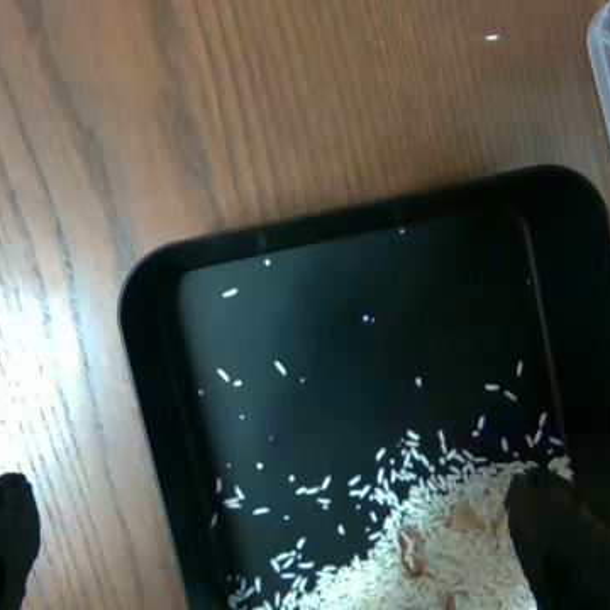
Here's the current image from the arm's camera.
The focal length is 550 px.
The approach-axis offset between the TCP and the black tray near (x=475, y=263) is 158 millimetres.
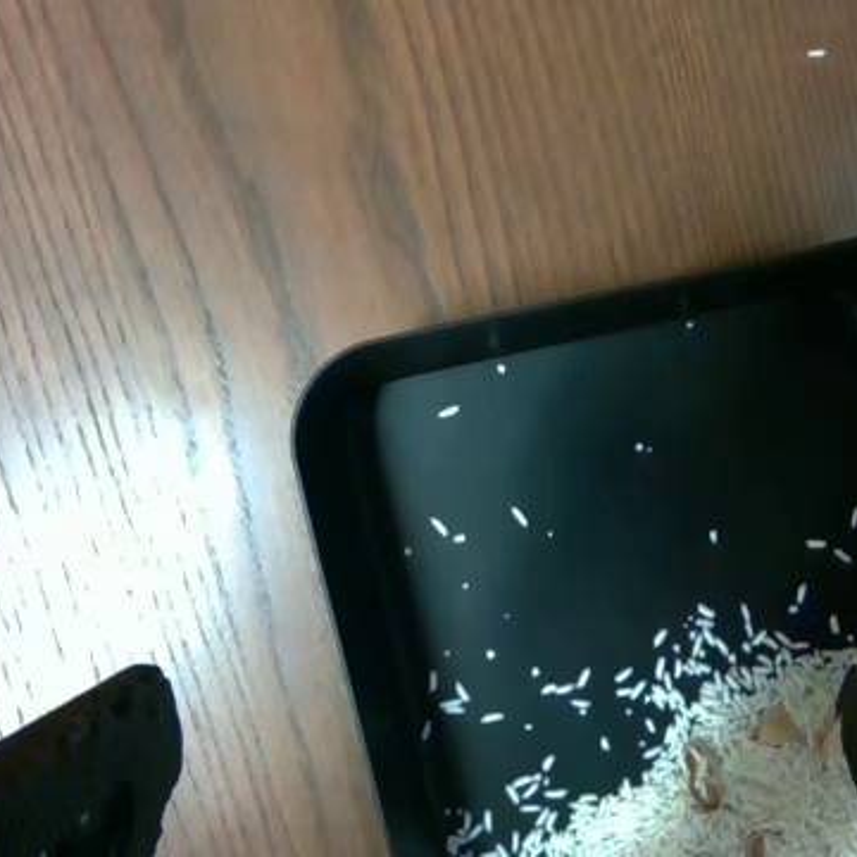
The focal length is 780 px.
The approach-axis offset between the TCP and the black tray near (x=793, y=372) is 158 millimetres.
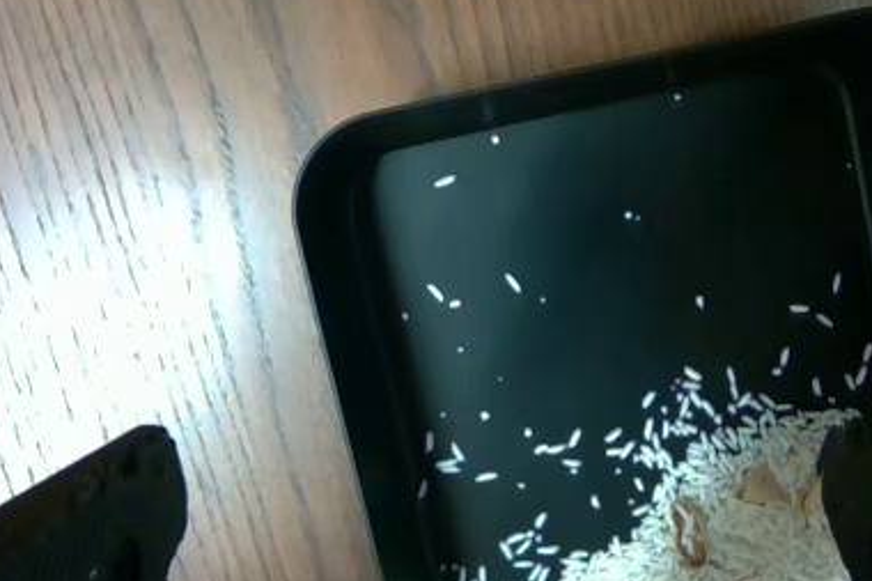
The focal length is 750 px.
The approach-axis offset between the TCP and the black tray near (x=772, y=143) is 158 millimetres.
